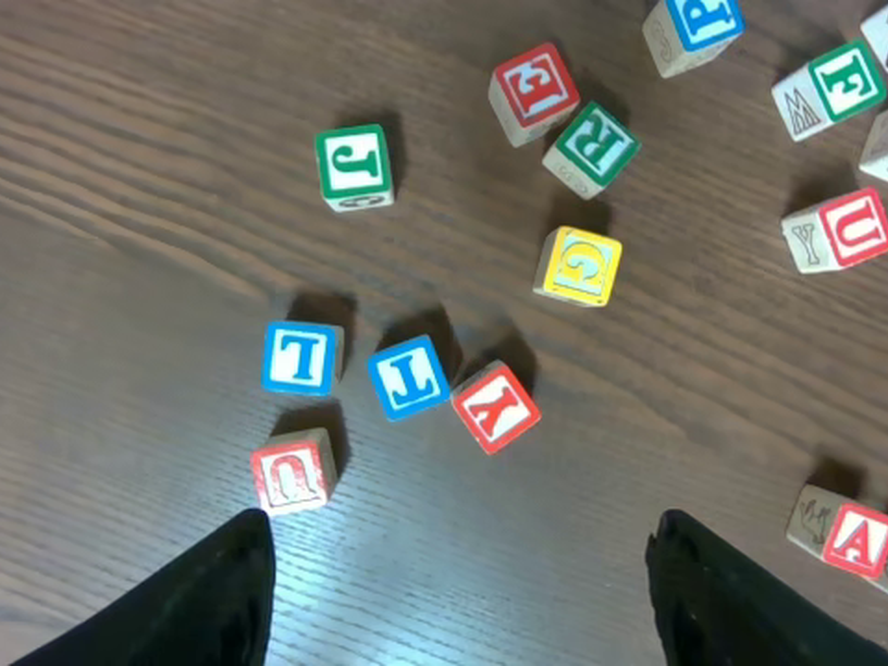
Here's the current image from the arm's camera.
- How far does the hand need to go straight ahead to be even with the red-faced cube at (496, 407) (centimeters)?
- 15.5 centimeters
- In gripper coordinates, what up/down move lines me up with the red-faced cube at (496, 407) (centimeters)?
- down by 7.6 centimeters
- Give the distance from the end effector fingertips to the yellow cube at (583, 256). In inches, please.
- 7.6 inches
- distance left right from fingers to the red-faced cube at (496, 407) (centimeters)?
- right by 1.8 centimeters
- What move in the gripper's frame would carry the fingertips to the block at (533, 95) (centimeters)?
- right by 3.3 centimeters, up by 5.0 centimeters, forward by 21.3 centimeters
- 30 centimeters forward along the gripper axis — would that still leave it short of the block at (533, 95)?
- no
